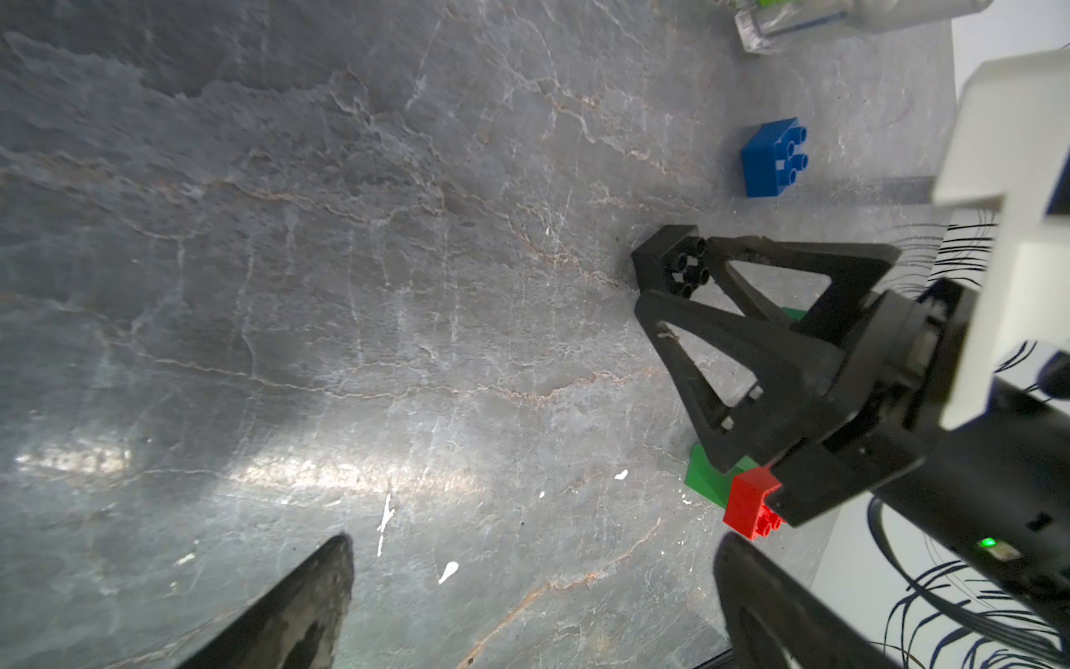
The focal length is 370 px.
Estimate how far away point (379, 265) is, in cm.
12.7
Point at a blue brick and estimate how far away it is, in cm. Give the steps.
Location: (773, 156)
Endpoints: (742, 162), (806, 155)
Size in the image = sqrt((806 - 742)^2 + (162 - 155)^2) = 64 px
Real size: about 3.9 cm
Depth = focal length * real size / size in the image = 370 * 3.9 / 64 = 22.5 cm
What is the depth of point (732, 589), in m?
0.09
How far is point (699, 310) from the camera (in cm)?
15.2
